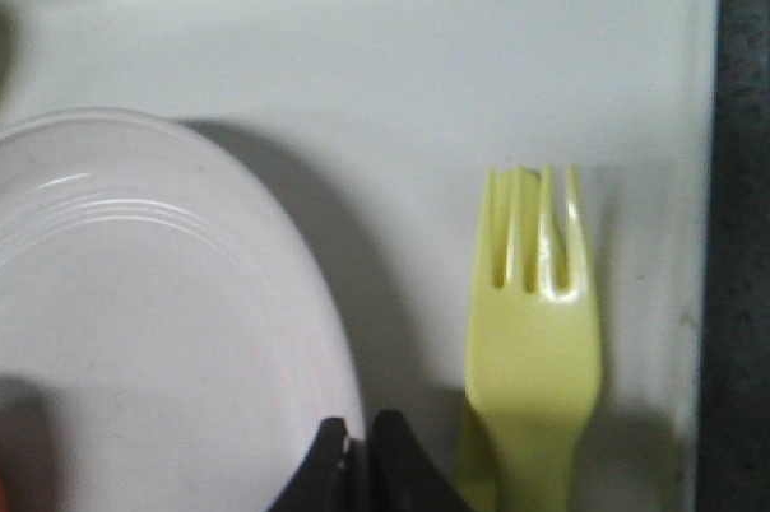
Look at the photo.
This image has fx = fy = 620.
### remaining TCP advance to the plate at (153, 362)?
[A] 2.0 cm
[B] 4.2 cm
[B] 4.2 cm

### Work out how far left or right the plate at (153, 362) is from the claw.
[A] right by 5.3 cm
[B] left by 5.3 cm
[B] left by 5.3 cm

